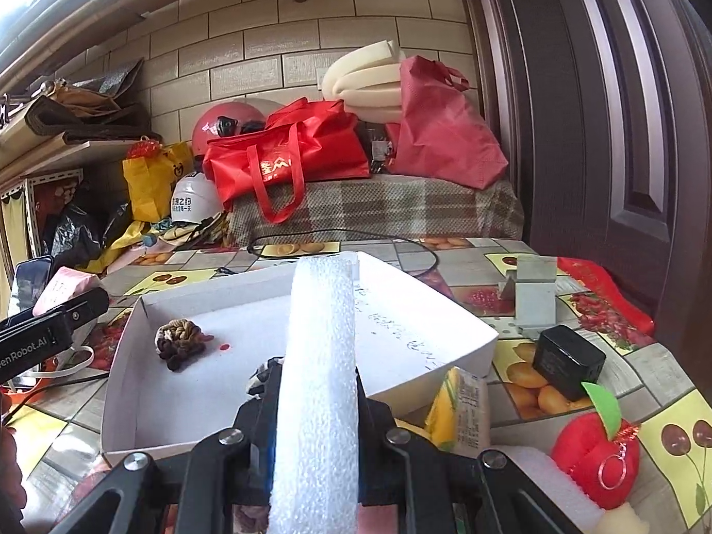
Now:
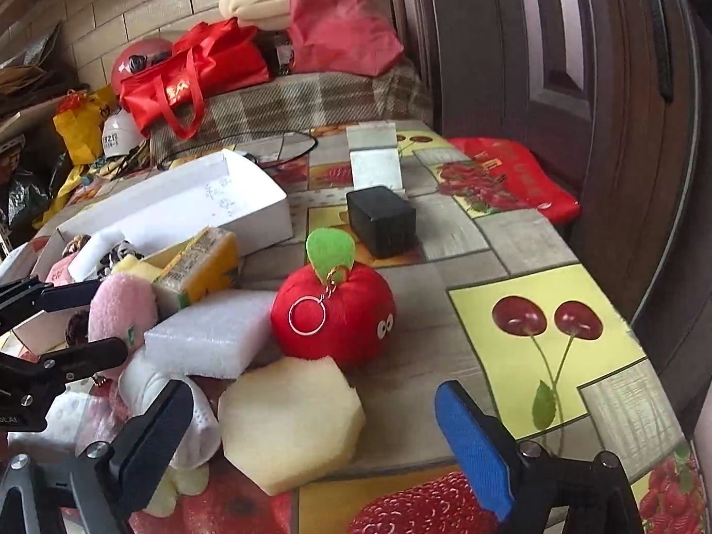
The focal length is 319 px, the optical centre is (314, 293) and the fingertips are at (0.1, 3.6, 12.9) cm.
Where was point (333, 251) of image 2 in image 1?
[610, 410]
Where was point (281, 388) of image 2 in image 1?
out of view
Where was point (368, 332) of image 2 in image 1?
[636, 475]
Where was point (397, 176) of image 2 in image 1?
[552, 311]
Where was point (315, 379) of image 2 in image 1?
[620, 522]
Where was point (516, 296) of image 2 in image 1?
[670, 424]
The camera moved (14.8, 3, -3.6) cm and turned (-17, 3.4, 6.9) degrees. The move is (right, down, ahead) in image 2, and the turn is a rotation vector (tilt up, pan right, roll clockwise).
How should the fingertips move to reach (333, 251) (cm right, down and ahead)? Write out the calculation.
Same point in image 1: (610, 410)
Lens distortion: too large to triangulate
Depth by eye ≈ 16.2 cm
Right of the camera = (x − centre x) × depth / focal length = (333 − 314) × 16.2 / 319 = 1.0 cm
Down from the camera = (y − centre y) × depth / focal length = (251 − 293) × 16.2 / 319 = -2.1 cm
From the fingertips = (right, down, depth) − fingertips = (1.0, -2.1, 16.2) − (0.1, 3.6, 12.9) = (0.9, -5.7, 3.3) cm
Between the fingers? no
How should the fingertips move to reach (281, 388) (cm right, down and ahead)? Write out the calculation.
Same point in image 1: out of view, so can't triangulate
Depth by eye ≈ 13.2 cm
Right of the camera ≈ -1.4 cm
Down from the camera ≈ 4.1 cm
From the fingertips = (right, down, depth) − fingertips = (-1.4, 4.1, 13.2) − (0.1, 3.6, 12.9) = (-1.5, 0.5, 0.3) cm
Between the fingers? yes
